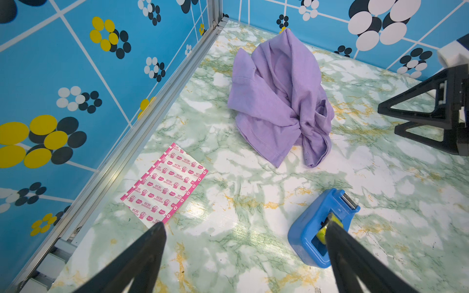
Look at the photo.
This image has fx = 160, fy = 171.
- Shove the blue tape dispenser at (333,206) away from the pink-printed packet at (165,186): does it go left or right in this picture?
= right
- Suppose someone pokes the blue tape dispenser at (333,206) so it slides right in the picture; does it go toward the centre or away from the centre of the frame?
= away from the centre
